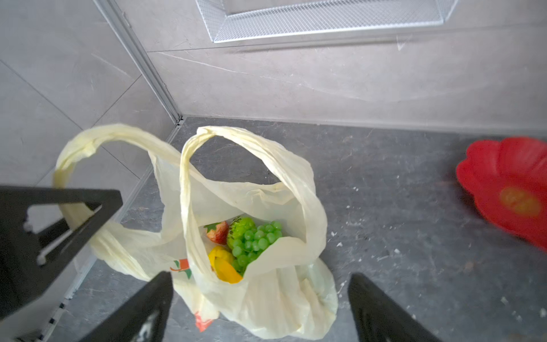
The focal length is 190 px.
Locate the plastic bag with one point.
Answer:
(281,295)

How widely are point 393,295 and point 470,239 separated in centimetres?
19.6

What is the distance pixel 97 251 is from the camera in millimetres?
163

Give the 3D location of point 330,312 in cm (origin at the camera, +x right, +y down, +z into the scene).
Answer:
(13.0, 24.8, 35.9)

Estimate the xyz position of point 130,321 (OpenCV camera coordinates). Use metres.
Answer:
(-0.044, 0.048, 0.065)

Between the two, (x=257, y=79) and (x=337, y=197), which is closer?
(x=337, y=197)

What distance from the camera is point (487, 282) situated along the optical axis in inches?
13.69

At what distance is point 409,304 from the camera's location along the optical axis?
13.79 inches

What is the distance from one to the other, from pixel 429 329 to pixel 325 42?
0.588 metres

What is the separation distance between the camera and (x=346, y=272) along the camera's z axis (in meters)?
0.394

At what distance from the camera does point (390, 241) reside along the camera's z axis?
41.0 centimetres

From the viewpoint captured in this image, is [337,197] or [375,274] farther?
[337,197]

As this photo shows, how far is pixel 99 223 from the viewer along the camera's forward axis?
0.511ft

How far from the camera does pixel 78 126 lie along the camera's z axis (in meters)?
0.515

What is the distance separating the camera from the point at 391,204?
45.2cm

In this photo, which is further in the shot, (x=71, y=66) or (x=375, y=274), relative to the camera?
(x=71, y=66)

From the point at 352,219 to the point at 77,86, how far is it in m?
0.767

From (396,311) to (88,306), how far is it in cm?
64.4
